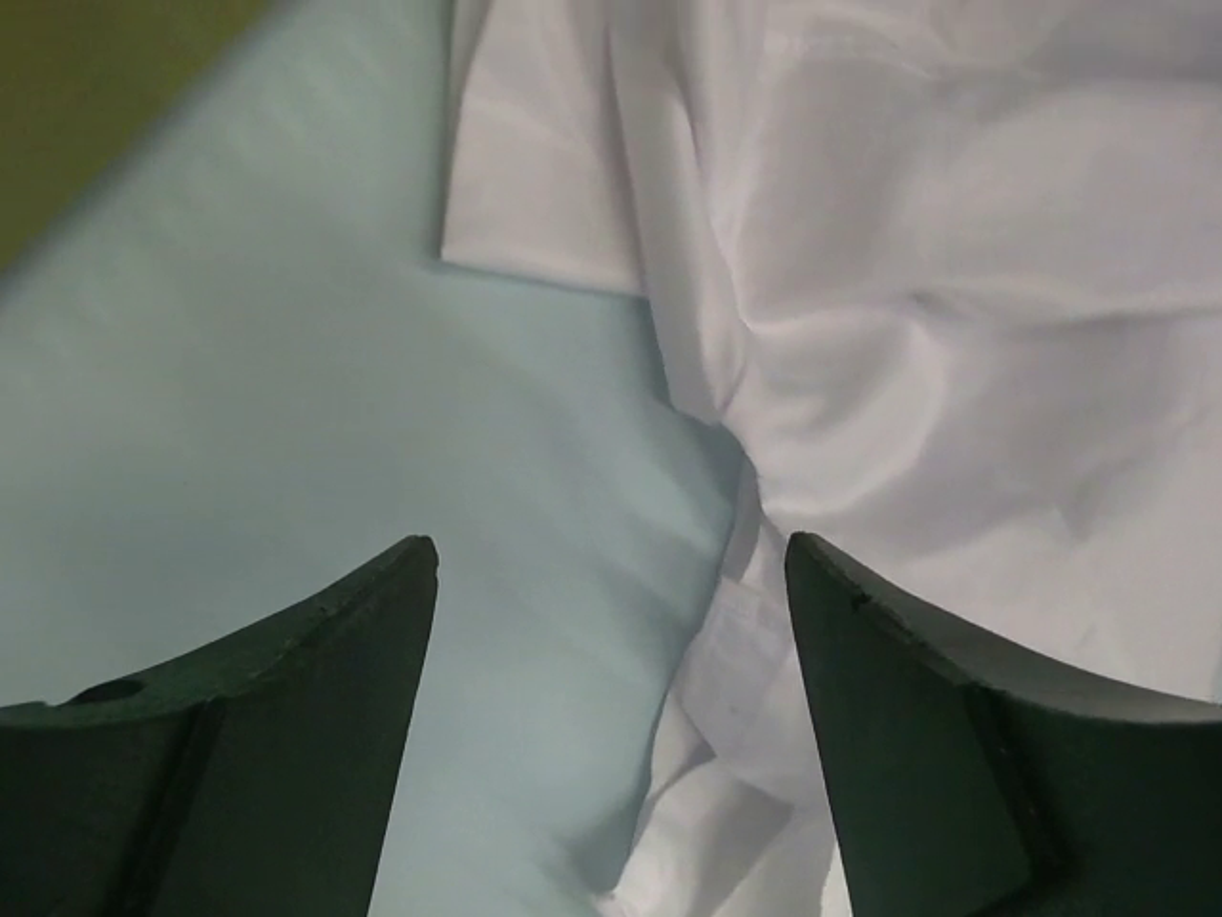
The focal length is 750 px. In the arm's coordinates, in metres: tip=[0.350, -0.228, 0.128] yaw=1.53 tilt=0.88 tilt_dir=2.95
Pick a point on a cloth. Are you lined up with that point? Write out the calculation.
Cloth: pixel (913, 230)
Where the gripper would land if lowered straight down: (553, 496)
Gap right in the image: about 0.137 m
Gap up in the image: about 0.098 m
Image right, in the arm's axes = (cos(yaw), sin(yaw)) = (cos(1.53), sin(1.53)) = (0.041, 0.999)
Image up, in the arm's axes = (-sin(yaw), cos(yaw)) = (-0.999, 0.041)
Move = gap right * image right + gap up * image up = 0.137 * (0.041, 0.999) + 0.098 * (-0.999, 0.041) = (-0.092, 0.141) m
Goal = tip + move = (0.350, -0.228) + (-0.092, 0.141) = (0.258, -0.087) m
Length of the move = sqrt((-0.092)^2 + 0.141^2) = 0.168 m
Lined up (within 0.02 m)? 0.168 >= 0.02, so no
